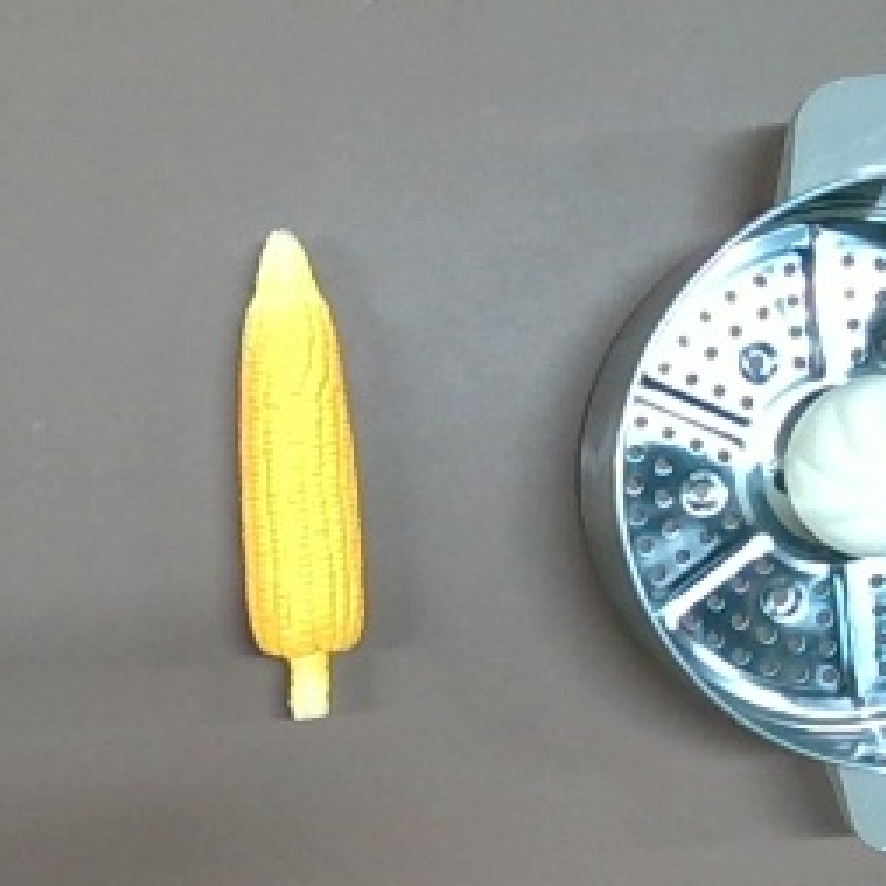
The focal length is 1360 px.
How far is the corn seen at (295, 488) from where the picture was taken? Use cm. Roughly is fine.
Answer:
57
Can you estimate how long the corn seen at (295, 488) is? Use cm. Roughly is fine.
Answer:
21
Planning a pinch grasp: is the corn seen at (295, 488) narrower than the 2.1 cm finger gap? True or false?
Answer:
False.
